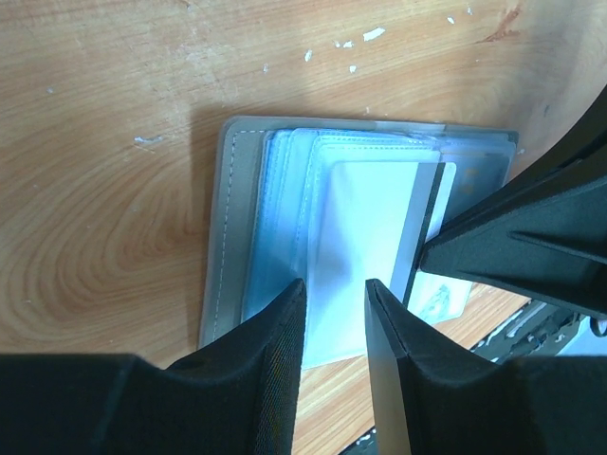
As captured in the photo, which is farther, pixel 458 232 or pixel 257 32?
pixel 458 232

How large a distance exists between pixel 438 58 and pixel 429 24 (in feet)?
0.04

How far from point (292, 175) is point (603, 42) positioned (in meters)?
0.21

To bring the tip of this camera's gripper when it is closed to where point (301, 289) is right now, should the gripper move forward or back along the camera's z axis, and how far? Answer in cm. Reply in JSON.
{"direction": "back", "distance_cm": 2.2}

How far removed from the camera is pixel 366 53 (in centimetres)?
13.5

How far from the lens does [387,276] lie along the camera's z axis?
0.17 metres

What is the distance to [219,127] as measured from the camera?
0.388 ft

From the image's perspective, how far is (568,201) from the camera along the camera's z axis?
146mm

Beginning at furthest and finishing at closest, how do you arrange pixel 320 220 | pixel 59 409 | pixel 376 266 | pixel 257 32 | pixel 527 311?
pixel 527 311
pixel 376 266
pixel 320 220
pixel 257 32
pixel 59 409

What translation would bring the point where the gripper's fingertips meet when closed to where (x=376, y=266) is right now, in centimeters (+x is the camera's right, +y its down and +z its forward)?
(1.9, -0.4, 1.7)

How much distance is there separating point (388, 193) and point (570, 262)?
8.0cm

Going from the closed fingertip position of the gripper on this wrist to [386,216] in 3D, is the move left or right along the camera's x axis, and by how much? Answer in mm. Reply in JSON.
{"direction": "right", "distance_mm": 22}

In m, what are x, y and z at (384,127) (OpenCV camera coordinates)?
(0.030, -0.037, 0.150)

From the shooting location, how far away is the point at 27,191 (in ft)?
0.33

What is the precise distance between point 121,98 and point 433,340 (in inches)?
3.62

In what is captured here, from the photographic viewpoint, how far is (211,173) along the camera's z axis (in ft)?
0.40

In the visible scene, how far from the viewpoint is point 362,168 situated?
142mm

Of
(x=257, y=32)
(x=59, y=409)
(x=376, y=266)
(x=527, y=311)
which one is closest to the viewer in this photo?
(x=59, y=409)

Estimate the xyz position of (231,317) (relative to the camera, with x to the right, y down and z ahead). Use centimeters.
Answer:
(-2.4, 3.0, 13.9)

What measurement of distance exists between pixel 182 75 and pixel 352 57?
5.6 centimetres

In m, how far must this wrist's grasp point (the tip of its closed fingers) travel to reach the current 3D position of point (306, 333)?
0.03

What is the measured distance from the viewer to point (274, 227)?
0.13m

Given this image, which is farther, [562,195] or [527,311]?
[527,311]

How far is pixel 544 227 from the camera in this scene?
0.494 ft

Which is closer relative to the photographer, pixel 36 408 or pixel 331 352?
pixel 36 408

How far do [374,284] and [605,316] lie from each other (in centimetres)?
10.2

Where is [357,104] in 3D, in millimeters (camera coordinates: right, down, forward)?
(19, -43, 141)
